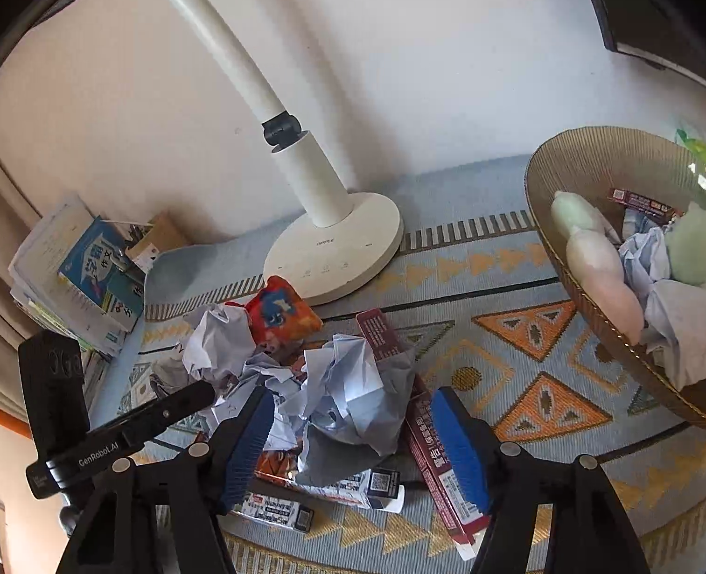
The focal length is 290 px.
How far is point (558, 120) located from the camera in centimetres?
23.1

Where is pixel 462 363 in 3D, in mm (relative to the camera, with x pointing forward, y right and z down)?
(170, 70, 48)

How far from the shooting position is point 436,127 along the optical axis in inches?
11.10

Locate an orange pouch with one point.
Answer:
[282,313]

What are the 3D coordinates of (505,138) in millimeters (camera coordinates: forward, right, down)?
(272, 178, -180)

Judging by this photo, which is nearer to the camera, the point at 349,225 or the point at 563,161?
the point at 563,161

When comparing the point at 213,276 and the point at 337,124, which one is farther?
the point at 213,276

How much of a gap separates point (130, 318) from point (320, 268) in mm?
468

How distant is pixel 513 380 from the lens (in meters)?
0.148

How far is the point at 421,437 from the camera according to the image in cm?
13.5

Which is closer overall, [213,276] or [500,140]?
[500,140]

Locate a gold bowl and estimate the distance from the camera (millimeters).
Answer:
(576,173), 175 millimeters

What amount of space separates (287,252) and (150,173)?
0.955 feet

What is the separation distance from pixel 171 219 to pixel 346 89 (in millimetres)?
359

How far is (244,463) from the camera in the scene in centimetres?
7.3

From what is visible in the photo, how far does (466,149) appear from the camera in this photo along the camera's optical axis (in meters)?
0.295

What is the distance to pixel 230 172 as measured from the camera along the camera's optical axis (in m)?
0.353

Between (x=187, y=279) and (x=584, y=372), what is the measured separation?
0.510m

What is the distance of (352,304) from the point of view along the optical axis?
24.3 centimetres
